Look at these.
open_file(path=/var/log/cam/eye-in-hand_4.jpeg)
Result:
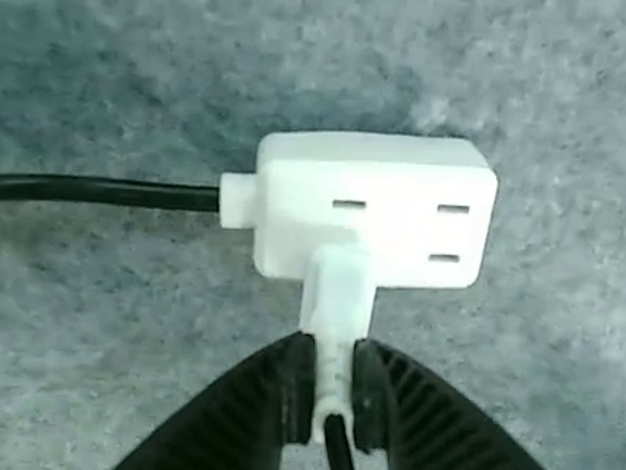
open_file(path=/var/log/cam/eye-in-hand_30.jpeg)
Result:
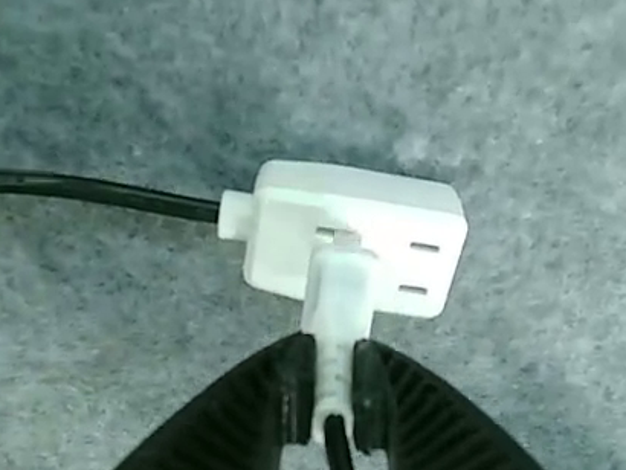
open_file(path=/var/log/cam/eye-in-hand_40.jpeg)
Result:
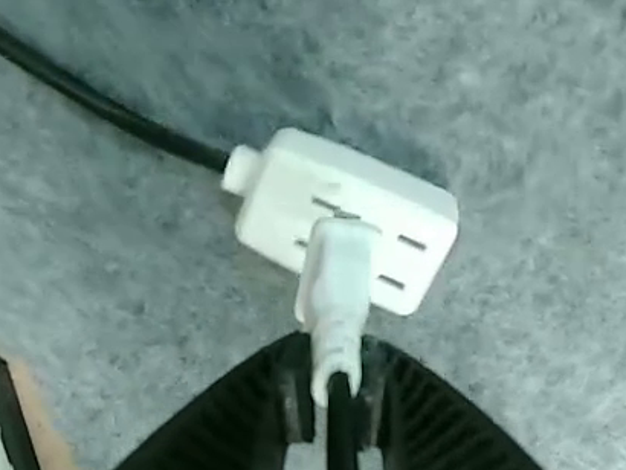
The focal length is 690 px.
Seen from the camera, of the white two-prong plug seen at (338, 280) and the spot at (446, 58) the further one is the spot at (446, 58).
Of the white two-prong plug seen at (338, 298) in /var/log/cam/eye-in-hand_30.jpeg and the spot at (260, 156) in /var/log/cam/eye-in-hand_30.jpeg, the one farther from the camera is the spot at (260, 156) in /var/log/cam/eye-in-hand_30.jpeg.
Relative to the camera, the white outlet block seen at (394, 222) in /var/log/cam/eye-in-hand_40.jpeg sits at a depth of 15.8 centimeters.
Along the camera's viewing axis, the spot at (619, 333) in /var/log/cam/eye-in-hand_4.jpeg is 17.9 centimeters out.
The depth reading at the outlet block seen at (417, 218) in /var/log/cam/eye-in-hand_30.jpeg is 14.8 centimeters.
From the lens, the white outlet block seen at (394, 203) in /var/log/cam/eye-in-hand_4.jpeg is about 13.7 centimeters away.
